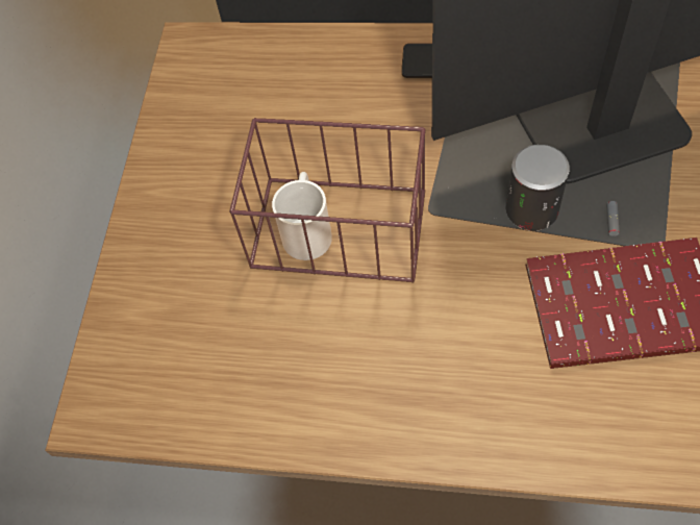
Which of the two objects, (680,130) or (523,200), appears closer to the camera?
(523,200)

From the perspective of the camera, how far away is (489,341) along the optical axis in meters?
1.145

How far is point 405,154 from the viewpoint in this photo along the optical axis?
1309mm

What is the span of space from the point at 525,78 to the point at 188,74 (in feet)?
1.912

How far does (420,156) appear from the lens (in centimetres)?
112.0

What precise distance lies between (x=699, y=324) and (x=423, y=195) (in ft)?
1.347

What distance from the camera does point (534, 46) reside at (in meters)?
1.100

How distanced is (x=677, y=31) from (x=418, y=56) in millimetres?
398

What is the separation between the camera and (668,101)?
1305mm

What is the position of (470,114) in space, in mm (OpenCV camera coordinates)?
(164, -203, 1174)

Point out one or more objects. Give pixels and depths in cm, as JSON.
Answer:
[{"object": "can", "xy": [536, 186], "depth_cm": 112.9}, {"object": "mug", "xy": [307, 204], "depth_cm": 123.0}, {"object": "monitor", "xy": [574, 58], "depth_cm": 114.8}, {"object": "book", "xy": [627, 303], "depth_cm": 113.9}]

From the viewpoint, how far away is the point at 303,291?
120.4 cm

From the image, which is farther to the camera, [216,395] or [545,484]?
[216,395]

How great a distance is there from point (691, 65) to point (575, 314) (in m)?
0.492

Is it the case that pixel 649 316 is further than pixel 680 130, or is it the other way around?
pixel 680 130

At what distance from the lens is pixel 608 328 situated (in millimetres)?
1123

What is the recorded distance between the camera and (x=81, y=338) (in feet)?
3.912

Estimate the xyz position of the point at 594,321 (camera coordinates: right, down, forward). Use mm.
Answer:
(319, 77, 1129)
